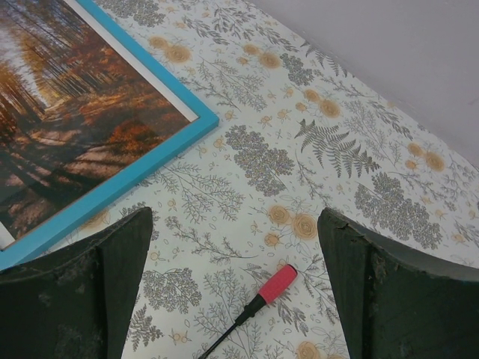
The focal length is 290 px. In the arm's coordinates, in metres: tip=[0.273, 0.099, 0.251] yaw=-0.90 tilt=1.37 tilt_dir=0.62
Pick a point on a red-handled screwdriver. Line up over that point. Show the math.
Red-handled screwdriver: at (272, 289)
Spot straight below the gripper: (193, 284)
Gap right in the picture ≈ 0.094 m
Gap up in the picture ≈ -0.007 m
Picture right, in the arm's axes = (cos(yaw), sin(yaw)) = (cos(-0.90), sin(-0.90)) = (0.622, -0.783)
Picture up, in the arm's axes = (-sin(yaw), cos(yaw)) = (0.783, 0.622)
Move = gap right × picture right + gap up × picture up = 0.094 × (0.622, -0.783) + (-0.007) × (0.783, 0.622) = (0.053, -0.078) m
Target = tip + move = (0.273, 0.099) + (0.053, -0.078) = (0.326, 0.021) m
Distance to move = √(0.053² + (-0.078)²) = 0.094 m
Lined up already (within 0.02 m)? 0.094 ≥ 0.02, so no
